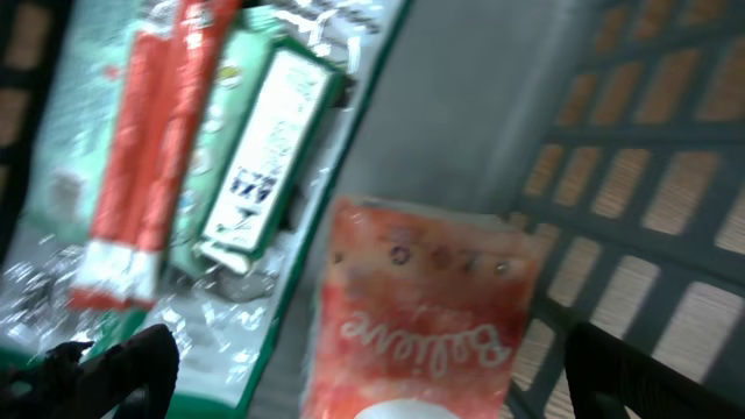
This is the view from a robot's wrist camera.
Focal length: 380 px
fingertips to the green-and-white pack at <262, 151> along approach axis: 7.9 centimeters
left/right shift for the green-and-white pack at <262, 151>: Left by 4.5 centimeters
the red-orange striped pack at <153, 139> vertical offset from gripper line, tool frame: Up by 3.3 centimeters
the red-orange striped pack at <153, 139> lateral position vs fingertips: Left by 8.6 centimeters
